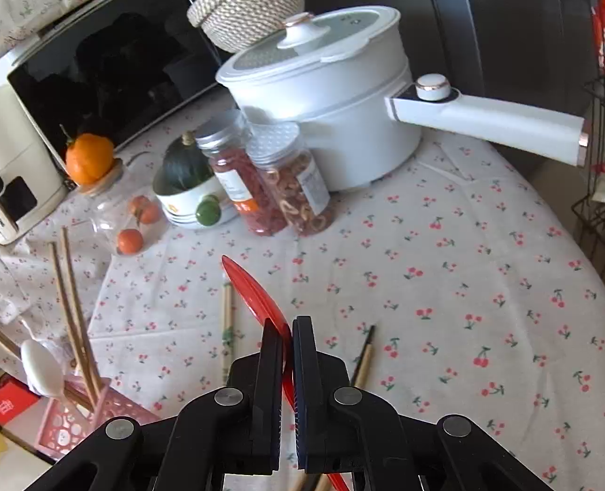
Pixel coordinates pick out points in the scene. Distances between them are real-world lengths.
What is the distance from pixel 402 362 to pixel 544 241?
0.178 meters

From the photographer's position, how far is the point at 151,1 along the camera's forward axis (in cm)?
43.8

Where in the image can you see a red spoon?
(255, 297)

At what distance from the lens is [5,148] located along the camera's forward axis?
1.523ft

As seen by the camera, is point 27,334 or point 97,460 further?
point 27,334

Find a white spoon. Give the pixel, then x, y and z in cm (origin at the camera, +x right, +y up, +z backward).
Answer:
[41,370], at (-20.9, -10.5, -21.1)

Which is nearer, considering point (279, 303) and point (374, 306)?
point (374, 306)

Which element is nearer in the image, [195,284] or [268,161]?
[268,161]

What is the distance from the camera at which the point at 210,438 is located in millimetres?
64

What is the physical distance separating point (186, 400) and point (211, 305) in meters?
0.113

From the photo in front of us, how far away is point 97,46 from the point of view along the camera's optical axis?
0.432 meters

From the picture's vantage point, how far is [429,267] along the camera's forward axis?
311mm

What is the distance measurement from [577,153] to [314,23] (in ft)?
1.068

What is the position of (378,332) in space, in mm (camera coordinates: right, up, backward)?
(65, -75, -288)

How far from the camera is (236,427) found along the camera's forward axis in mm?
75

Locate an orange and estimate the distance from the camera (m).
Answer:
(91, 156), 0.414 m

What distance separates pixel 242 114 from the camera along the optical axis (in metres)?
0.348

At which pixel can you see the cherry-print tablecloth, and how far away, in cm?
(473, 274), 28.7 cm

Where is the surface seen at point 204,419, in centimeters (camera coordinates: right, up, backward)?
(-2.2, -4.0, -7.0)

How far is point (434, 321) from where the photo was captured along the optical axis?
10.78 inches

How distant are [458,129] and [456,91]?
4.2cm

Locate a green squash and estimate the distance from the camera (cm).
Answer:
(185, 170), 43.8 cm
